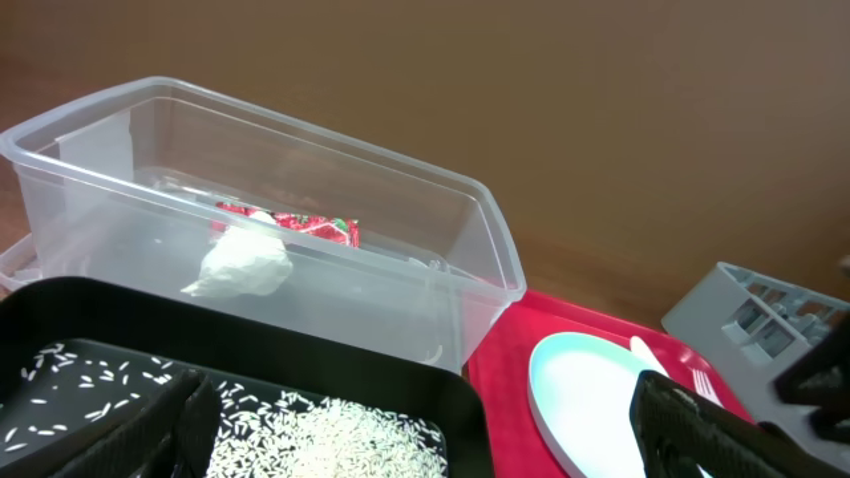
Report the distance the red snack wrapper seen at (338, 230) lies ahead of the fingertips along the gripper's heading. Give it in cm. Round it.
31

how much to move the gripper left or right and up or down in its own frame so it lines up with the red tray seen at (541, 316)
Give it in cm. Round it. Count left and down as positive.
[-12, 20]

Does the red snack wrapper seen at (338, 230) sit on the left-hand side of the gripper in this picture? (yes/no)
yes

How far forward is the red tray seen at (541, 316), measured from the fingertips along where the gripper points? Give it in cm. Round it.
30

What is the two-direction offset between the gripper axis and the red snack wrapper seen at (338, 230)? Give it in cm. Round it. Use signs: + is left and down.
[9, 10]

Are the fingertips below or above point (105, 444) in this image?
above

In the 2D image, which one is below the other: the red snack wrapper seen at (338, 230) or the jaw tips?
the jaw tips

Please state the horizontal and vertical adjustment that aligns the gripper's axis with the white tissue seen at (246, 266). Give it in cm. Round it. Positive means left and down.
[11, 5]

